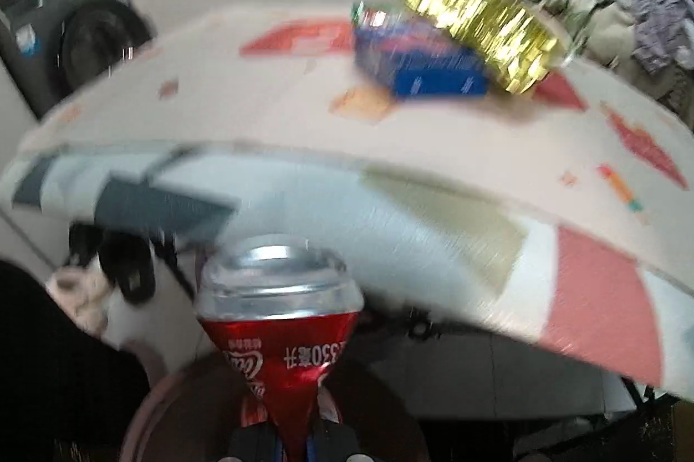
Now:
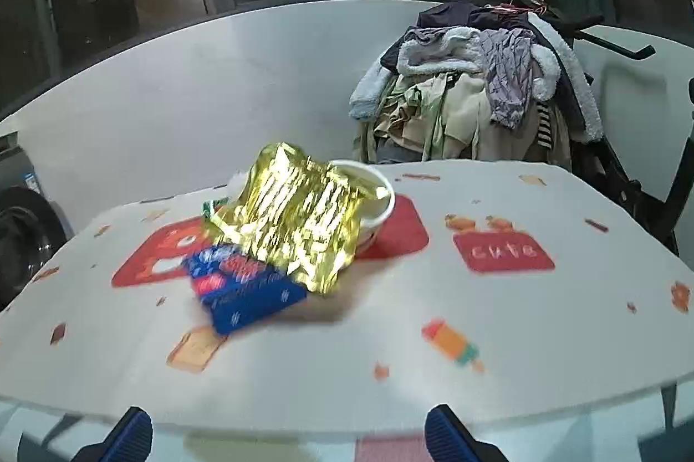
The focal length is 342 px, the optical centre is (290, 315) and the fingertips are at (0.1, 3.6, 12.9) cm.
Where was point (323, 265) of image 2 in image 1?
[521, 68]
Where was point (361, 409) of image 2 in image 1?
[556, 201]
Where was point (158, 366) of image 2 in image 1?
[316, 112]
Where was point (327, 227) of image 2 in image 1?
[517, 47]
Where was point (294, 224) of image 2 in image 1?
[491, 26]
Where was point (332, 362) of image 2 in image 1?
[521, 154]
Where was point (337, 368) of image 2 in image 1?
[527, 160]
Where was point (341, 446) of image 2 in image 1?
[544, 226]
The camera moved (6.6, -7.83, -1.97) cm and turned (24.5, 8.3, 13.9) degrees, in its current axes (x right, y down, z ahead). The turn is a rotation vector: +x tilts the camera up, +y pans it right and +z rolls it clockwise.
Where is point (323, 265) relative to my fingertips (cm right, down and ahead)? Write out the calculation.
Match in image 1: (521, 68)
Lens distortion: too large to triangulate
Depth: about 23.8 cm
Right of the camera: about 2.4 cm
Down from the camera: about -3.6 cm
Offset = (right, down, depth) - fingertips = (2.4, -3.6, 23.8) - (0.1, 3.6, 12.9) = (2.3, -7.2, 10.9) cm
Is that point where the fingertips would close? no
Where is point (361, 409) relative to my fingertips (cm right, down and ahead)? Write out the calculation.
Match in image 1: (556, 201)
Lens distortion: too large to triangulate
Depth: about 18.6 cm
Right of the camera: about 4.0 cm
Down from the camera: about 5.3 cm
Offset = (right, down, depth) - fingertips = (4.0, 5.3, 18.6) - (0.1, 3.6, 12.9) = (3.9, 1.7, 5.7) cm
Is that point where the fingertips would close? no
